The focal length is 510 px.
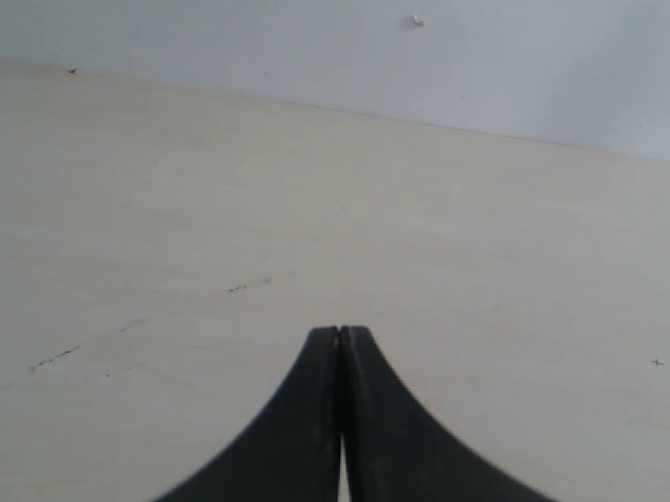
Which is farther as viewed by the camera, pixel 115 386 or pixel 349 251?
pixel 349 251

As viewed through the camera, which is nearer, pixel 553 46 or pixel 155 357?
pixel 155 357

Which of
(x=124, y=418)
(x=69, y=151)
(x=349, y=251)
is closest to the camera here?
(x=124, y=418)

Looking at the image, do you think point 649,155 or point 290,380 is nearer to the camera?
point 290,380

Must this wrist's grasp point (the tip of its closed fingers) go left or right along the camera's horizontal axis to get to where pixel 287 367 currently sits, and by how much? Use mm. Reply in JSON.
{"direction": "left", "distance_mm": 31}

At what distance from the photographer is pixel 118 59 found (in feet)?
2.108

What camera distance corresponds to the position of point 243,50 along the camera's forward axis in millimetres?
633

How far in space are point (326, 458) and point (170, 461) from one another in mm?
238

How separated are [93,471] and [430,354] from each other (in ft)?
0.710

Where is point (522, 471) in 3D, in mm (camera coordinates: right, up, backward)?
(109, -141, -301)

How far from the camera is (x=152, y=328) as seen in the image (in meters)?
0.339

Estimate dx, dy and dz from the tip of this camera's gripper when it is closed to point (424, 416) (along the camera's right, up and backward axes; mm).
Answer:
(12, 3, 41)

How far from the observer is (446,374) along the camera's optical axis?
349mm

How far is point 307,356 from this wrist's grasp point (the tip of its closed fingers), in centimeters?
2.2

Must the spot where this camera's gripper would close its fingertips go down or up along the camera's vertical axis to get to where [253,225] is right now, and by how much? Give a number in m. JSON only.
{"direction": "up", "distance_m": 0.034}

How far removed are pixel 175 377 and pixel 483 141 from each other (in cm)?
51.1

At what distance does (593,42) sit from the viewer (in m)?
0.627

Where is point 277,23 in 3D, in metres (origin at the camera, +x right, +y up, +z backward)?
(-0.066, 0.241, -0.612)

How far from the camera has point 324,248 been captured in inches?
17.23

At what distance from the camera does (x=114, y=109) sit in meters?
0.578

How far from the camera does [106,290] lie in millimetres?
359

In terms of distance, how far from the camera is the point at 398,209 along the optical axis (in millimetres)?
509

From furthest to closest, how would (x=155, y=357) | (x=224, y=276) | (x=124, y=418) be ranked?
(x=224, y=276) → (x=155, y=357) → (x=124, y=418)

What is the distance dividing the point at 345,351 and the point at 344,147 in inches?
20.11

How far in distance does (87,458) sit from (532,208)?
0.467 metres

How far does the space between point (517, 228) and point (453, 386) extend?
0.751ft

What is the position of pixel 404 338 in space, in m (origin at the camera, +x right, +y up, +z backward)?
(0.051, -0.079, -0.370)
